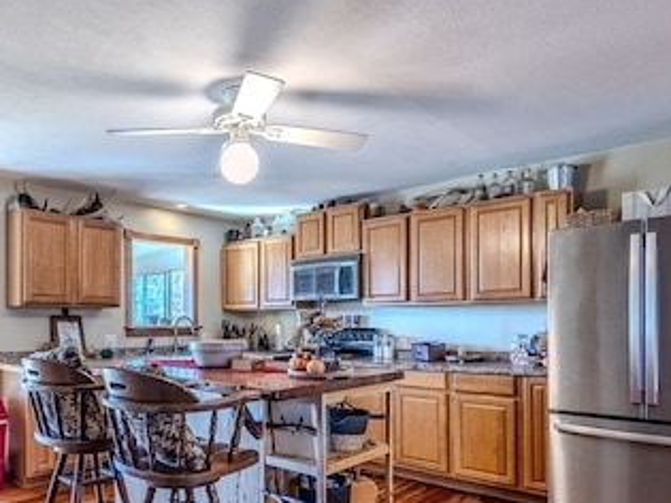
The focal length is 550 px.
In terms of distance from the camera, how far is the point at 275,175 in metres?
4.48

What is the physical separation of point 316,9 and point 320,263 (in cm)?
320

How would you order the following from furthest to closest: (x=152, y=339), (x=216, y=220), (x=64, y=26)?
1. (x=216, y=220)
2. (x=152, y=339)
3. (x=64, y=26)

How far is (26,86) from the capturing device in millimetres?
2544

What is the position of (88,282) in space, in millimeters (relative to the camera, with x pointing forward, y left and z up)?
(4349, 2109, -252)

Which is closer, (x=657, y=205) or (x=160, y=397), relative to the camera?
(x=160, y=397)

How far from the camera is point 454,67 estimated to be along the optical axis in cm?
280

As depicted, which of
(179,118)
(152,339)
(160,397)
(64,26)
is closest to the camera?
(160,397)

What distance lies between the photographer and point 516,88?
311cm

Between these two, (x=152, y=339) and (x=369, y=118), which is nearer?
(x=369, y=118)

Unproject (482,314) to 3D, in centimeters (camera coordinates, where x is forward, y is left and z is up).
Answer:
(473, -112, -54)

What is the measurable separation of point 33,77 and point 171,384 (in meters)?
1.71

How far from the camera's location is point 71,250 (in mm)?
4259

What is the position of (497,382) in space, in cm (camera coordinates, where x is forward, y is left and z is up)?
(393, -105, -91)

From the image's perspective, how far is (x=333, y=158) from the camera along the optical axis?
410 cm

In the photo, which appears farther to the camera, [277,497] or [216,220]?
[216,220]

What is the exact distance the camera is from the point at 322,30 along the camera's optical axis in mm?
2330

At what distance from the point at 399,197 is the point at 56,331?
3280 mm

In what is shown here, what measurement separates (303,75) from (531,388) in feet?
8.14

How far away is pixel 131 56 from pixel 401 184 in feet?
10.00

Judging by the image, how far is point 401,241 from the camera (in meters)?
4.79

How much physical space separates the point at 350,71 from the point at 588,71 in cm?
111

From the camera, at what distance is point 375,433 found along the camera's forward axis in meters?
3.82
